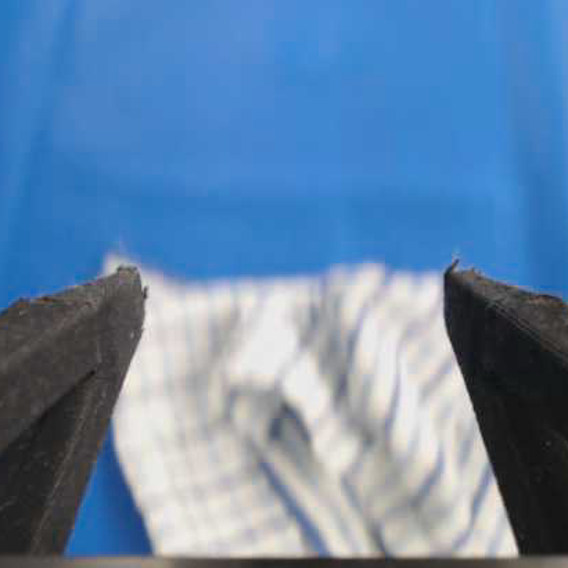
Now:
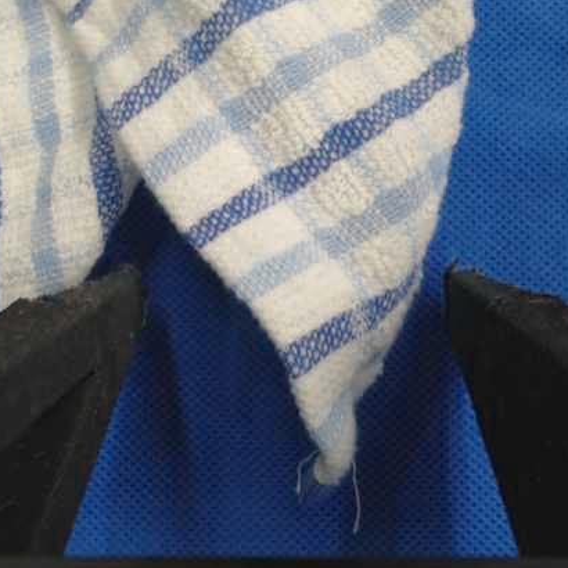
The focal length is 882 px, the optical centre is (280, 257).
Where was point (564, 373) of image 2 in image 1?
on the gripper
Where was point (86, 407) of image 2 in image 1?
on the gripper
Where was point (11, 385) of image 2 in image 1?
on the gripper
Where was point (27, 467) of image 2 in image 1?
on the gripper
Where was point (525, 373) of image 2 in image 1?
on the gripper
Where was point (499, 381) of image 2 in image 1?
on the gripper
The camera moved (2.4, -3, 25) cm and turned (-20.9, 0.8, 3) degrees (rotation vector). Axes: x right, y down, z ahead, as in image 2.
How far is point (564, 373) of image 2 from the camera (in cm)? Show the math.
Match in image 1: it moves with the camera, so can't triangulate
Estimated depth ≈ 10.7 cm
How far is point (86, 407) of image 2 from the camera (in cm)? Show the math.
Match in image 1: it moves with the camera, so can't triangulate
Estimated depth ≈ 13.9 cm
